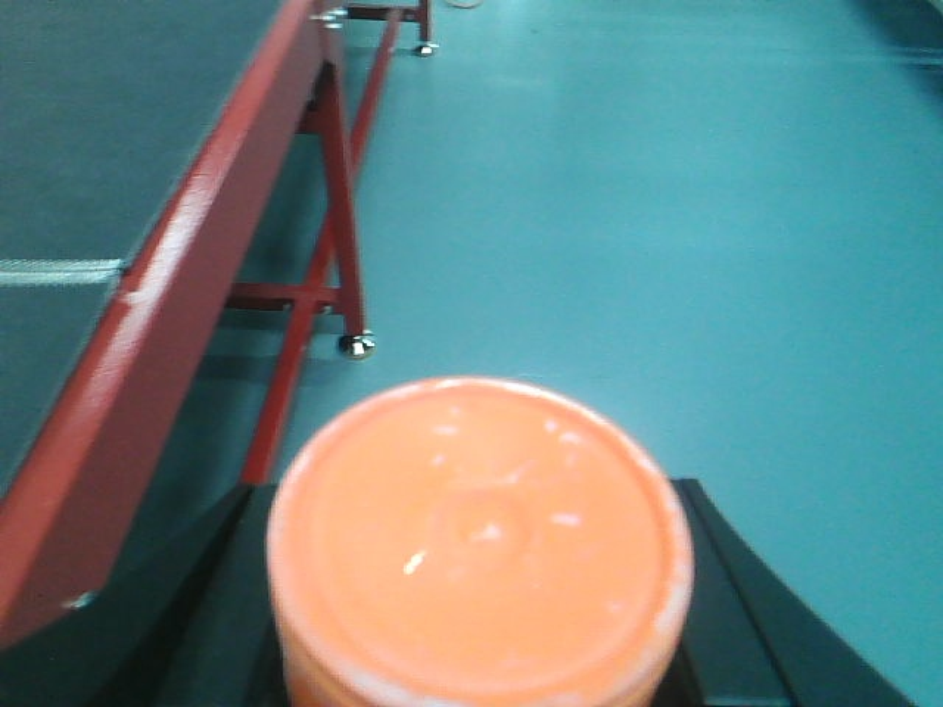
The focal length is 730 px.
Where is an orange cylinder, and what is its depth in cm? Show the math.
Location: (478, 530)
Opposite edges: (268, 542), (690, 542)
Size in pixels = 690 - 268 = 422 px
Physical size ≈ 5.3 cm
Distance = focal length × physical size / size in pixels = 730 × 5.3 / 422 = 9.2 cm
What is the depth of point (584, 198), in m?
1.897
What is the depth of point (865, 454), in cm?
136.9
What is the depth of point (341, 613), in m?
0.085
